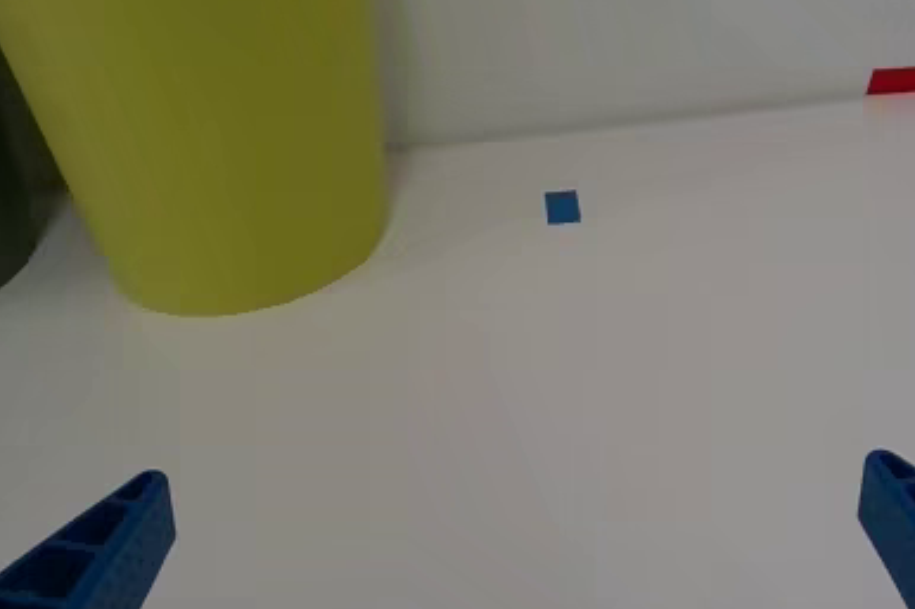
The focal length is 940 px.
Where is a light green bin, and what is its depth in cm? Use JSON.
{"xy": [202, 50], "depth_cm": 39.9}
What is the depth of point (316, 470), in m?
0.370
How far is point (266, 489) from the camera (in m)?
0.363
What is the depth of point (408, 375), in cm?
41.8
